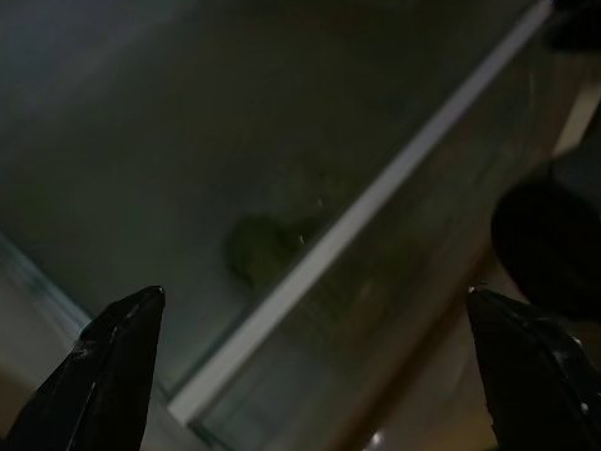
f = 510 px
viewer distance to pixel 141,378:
9 cm.
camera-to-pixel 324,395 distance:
44 cm.
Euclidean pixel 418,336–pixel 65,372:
47 cm.
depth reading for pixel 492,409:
10 cm.
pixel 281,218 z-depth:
46 cm.
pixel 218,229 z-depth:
45 cm.
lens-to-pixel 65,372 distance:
7 cm.
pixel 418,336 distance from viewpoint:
51 cm.
